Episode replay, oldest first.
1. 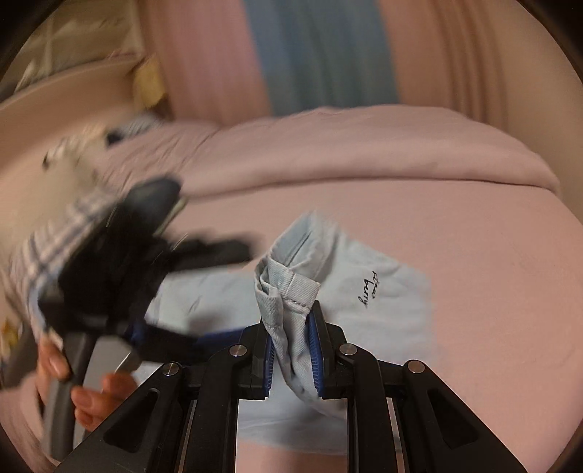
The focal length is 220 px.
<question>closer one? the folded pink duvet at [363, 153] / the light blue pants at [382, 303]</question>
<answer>The light blue pants</answer>
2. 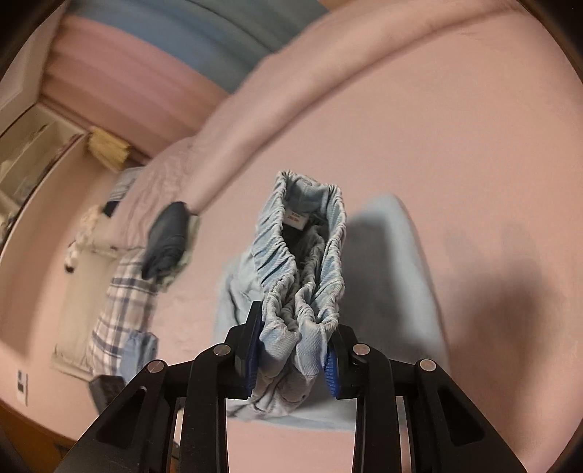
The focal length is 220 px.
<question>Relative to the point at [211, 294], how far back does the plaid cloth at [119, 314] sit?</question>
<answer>22.2 centimeters</answer>
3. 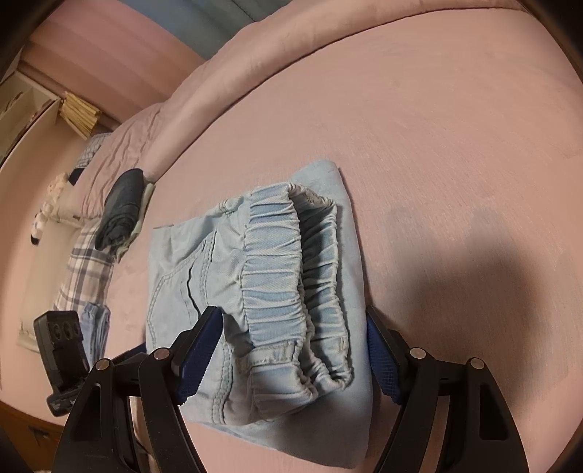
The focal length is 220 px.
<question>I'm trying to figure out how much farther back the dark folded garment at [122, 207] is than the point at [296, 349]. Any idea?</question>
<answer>37.4 centimeters</answer>
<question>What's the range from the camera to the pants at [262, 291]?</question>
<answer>9.8 centimeters</answer>
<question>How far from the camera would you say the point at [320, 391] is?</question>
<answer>7.9 centimeters</answer>
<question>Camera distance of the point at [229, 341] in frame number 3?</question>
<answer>11.0 centimeters</answer>
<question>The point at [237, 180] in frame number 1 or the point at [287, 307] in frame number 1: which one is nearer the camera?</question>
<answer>The point at [287, 307] in frame number 1</answer>
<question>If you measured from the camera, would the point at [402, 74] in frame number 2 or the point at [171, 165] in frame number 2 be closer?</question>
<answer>The point at [402, 74] in frame number 2</answer>
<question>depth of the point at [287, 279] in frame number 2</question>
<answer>8.8 centimeters</answer>
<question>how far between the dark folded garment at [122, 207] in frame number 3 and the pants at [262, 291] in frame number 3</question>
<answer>57.5 centimeters</answer>
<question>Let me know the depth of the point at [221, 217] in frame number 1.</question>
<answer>50.6 centimeters</answer>
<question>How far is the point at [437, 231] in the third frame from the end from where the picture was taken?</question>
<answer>30.2 centimeters</answer>
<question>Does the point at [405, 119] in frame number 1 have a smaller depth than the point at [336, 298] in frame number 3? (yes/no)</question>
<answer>No</answer>
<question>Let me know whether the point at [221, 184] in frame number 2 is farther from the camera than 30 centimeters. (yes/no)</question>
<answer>Yes</answer>
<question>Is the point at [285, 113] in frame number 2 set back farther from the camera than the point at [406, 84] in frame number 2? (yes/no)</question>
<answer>Yes</answer>
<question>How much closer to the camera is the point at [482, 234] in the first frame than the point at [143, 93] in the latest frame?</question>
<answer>60.7 centimeters</answer>
